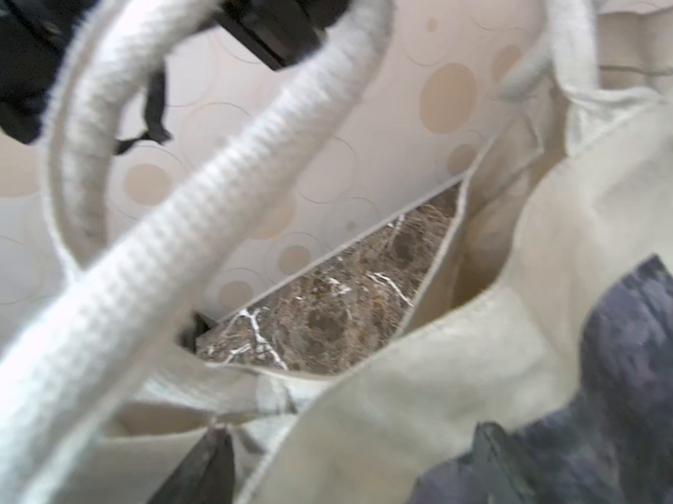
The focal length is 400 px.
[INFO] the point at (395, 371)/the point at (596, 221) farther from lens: The point at (596, 221).
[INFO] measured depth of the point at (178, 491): 7.6 centimetres.
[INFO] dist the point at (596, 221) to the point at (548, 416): 7.3 centimetres.
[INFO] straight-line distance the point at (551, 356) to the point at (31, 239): 62.3 centimetres.
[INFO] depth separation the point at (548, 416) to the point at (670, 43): 2.5 centimetres.
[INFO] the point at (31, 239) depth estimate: 53.7 centimetres.
